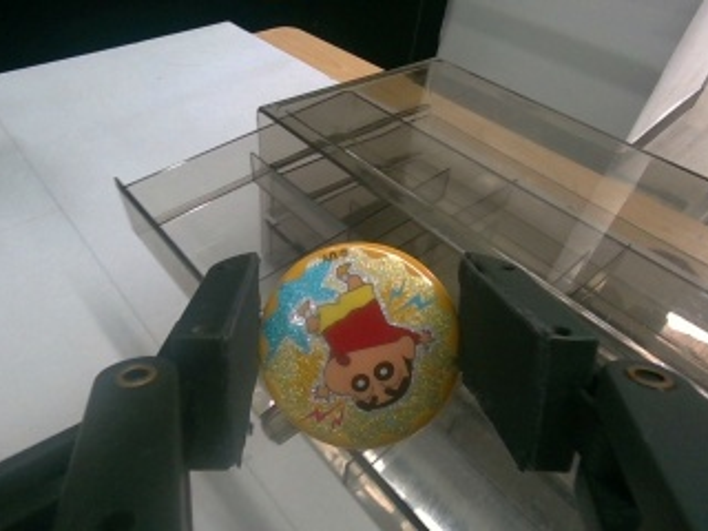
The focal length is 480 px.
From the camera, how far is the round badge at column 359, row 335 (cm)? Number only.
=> 8.6
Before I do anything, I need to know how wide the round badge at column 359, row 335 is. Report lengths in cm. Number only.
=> 3.7
